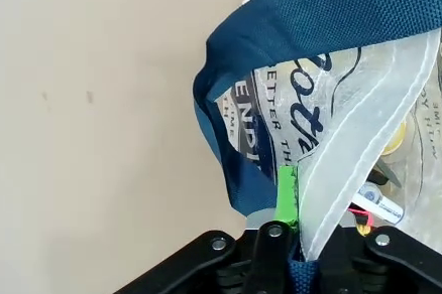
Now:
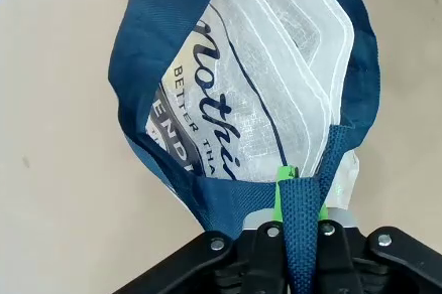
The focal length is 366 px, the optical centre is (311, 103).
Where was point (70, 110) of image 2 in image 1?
[153, 57]
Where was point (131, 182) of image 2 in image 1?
[200, 147]
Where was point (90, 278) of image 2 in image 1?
[124, 229]
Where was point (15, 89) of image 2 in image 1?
[96, 18]
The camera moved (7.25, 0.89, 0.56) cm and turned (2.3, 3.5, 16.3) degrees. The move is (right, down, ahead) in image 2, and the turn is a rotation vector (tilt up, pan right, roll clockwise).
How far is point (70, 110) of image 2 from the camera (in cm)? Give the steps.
Match in image 1: (153, 57)
Lens distortion: too large to triangulate
Depth ≈ 33.4 cm
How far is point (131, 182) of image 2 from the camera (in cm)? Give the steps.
Match in image 1: (200, 147)
Lens distortion: too large to triangulate
Depth ≈ 34.7 cm
